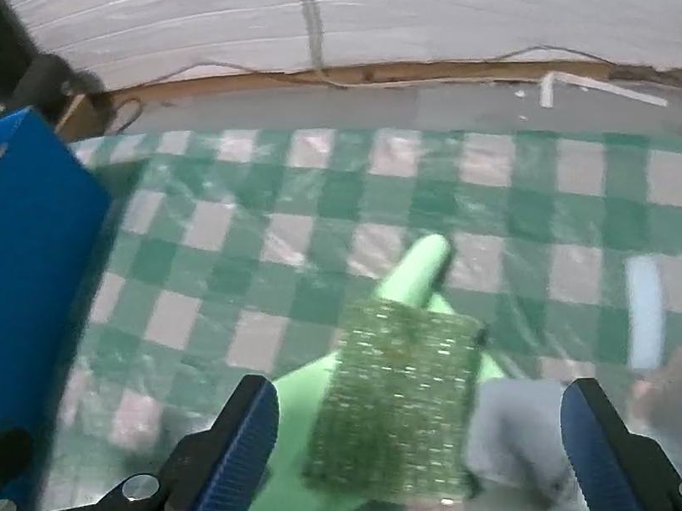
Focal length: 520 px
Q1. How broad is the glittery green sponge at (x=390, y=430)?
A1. That'd be about 71 mm.

